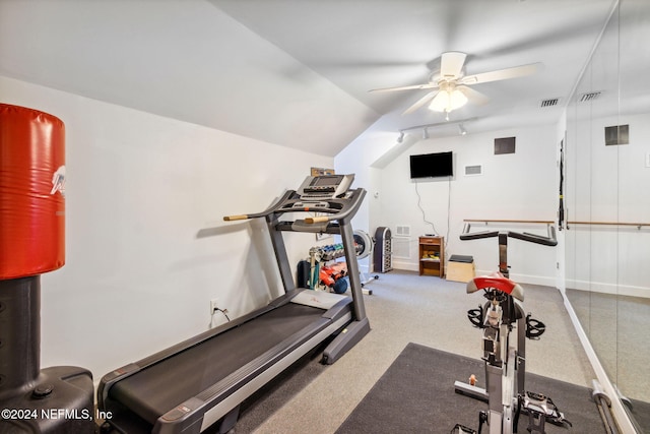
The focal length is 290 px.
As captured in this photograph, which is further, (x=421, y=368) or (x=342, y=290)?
(x=342, y=290)

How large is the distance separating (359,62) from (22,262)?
255 cm

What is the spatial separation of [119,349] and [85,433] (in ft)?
3.32

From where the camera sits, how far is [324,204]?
2.91 meters

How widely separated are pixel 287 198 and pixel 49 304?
202 cm

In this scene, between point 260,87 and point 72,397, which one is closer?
point 72,397

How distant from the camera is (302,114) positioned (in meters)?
3.19

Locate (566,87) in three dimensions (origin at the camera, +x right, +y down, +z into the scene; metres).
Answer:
(2.60, -1.39, 3.16)

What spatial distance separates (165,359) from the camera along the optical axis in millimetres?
2002

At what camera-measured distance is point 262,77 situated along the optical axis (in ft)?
8.17

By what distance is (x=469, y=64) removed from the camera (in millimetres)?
2641

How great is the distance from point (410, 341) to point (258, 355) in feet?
5.12

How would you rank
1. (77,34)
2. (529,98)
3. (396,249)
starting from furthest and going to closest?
(396,249) → (529,98) → (77,34)

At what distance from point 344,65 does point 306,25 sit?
669mm

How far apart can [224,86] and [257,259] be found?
171 centimetres

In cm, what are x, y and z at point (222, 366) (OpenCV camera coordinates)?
(-67, 98, 193)

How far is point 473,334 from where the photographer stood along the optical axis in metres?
2.98

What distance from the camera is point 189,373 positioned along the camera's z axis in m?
1.85

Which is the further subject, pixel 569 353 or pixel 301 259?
pixel 301 259

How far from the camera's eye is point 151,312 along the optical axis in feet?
7.25

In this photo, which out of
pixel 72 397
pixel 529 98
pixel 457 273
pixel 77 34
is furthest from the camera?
pixel 457 273

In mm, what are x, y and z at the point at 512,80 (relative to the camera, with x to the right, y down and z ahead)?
(1910, -1387, 2984)

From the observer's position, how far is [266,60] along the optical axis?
2350mm
